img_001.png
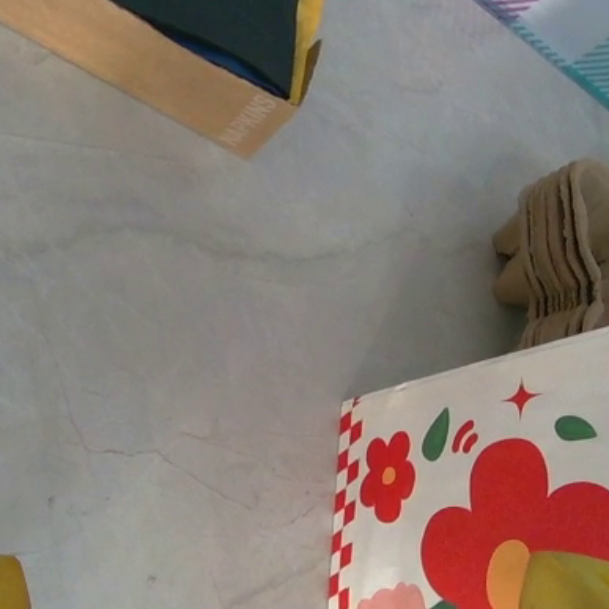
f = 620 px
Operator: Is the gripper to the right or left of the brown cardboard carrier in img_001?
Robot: right
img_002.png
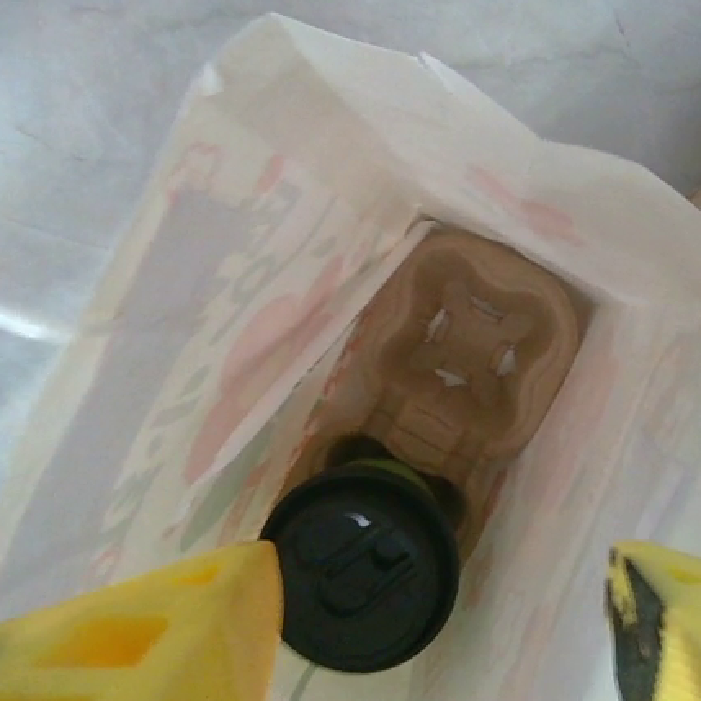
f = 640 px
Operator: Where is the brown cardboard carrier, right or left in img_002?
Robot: right
